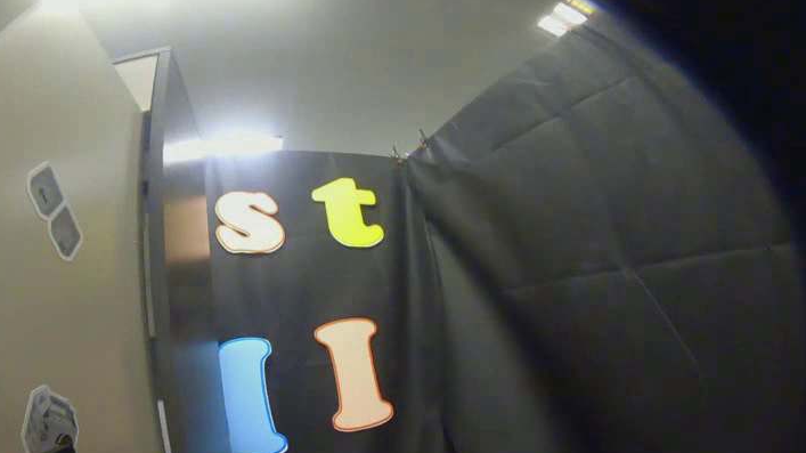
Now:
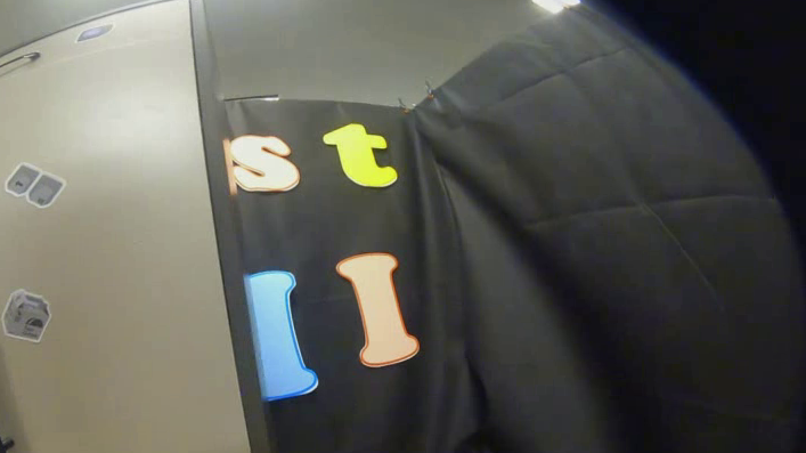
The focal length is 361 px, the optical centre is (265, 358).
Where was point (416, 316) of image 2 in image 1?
[393, 381]
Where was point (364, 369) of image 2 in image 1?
[336, 433]
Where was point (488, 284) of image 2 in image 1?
[467, 349]
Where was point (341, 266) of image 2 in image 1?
[319, 332]
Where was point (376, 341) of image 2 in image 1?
[350, 407]
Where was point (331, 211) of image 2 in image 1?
[313, 274]
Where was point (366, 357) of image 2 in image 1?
[339, 422]
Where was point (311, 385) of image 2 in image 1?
[281, 449]
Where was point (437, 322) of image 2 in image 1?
[414, 387]
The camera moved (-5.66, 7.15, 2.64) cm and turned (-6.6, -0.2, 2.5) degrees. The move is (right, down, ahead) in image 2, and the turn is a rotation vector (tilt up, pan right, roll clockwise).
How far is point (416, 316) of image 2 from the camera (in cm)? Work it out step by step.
Match in image 1: (393, 381)
Lens distortion: too large to triangulate
Depth by eye ≈ 91.2 cm
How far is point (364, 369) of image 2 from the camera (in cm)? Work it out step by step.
Match in image 1: (336, 433)
Lens distortion: too large to triangulate
Depth by eye ≈ 86.9 cm
